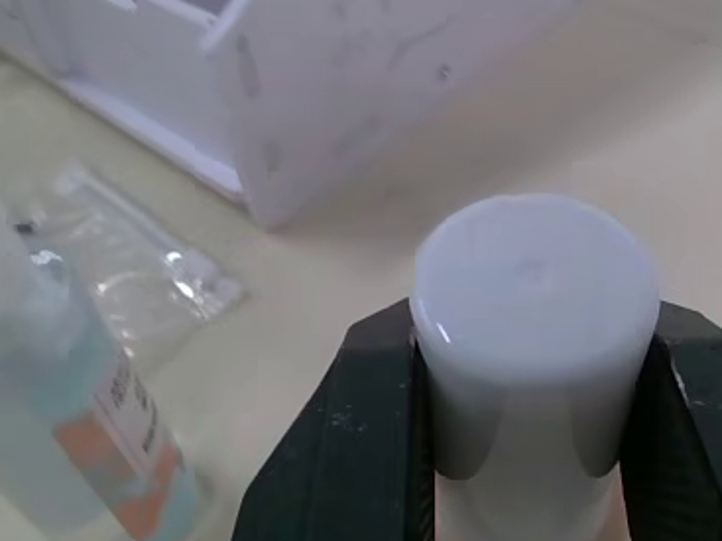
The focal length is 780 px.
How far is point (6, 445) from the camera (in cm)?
12.6
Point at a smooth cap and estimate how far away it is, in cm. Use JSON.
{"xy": [534, 313], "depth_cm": 7.7}
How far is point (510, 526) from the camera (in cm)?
9.3
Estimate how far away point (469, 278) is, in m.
0.081
